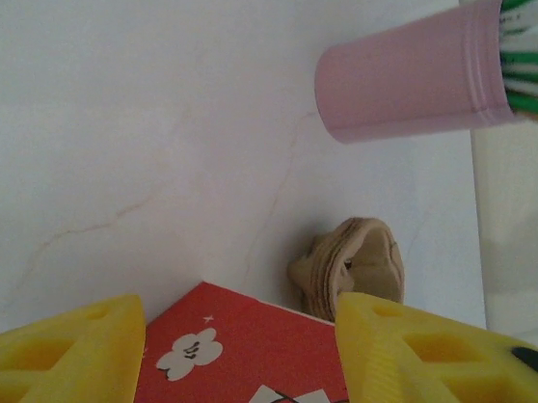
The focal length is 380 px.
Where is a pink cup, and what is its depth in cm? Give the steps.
Position in the image: (424, 75)
Endpoints: (316, 80), (499, 60)
Size in pixels = √((499 - 316)² + (80 - 60)²) = 184 px
True size ≈ 15.3 cm
Distance = focal length · true size / size in pixels = 380 · 15.3 / 184 = 31.6 cm
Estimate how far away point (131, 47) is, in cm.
24.9
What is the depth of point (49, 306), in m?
0.21
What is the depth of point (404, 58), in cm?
31.1
